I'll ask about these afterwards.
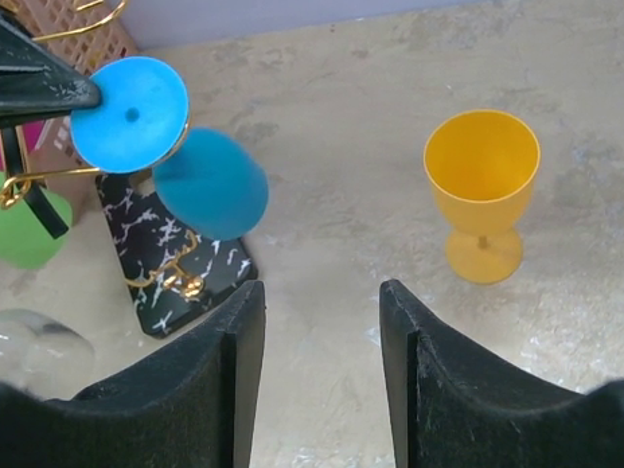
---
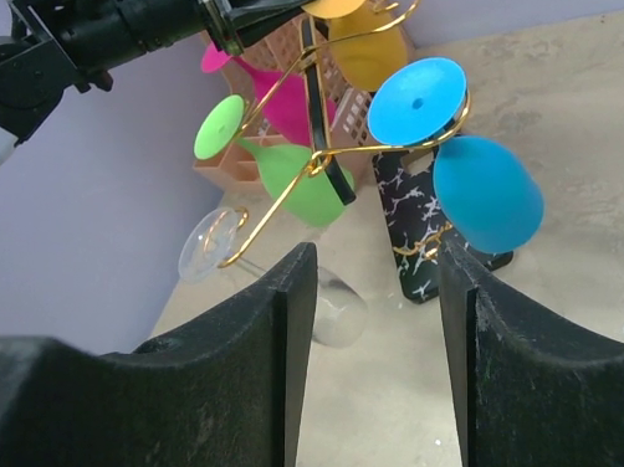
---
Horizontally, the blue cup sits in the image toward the right.
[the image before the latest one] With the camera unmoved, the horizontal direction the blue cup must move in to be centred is right.
